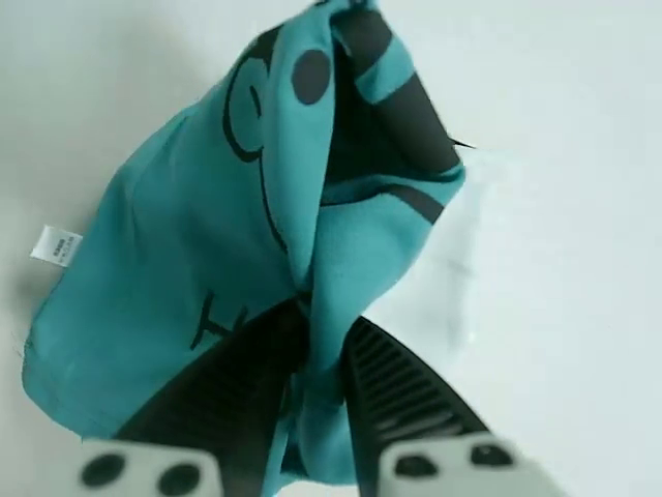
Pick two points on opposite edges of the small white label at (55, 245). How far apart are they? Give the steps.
Real size: about 1.7 cm
Opposite edges: (51, 262), (61, 229)
Size in pixels = sqrt((61 - 51)^2 + (262 - 229)^2) = 34 px
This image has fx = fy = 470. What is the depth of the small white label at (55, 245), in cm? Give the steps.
Distance = focal length * real size / size in pixels = 470 * 1.7 / 34 = 23.5 cm
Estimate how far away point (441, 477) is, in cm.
7.2
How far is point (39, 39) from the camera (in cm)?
22.2
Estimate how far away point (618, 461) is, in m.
0.305
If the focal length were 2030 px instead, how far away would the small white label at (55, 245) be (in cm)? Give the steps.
Distance = focal length * real size / size in pixels = 2030 * 1.7 / 34 = 101.5 cm
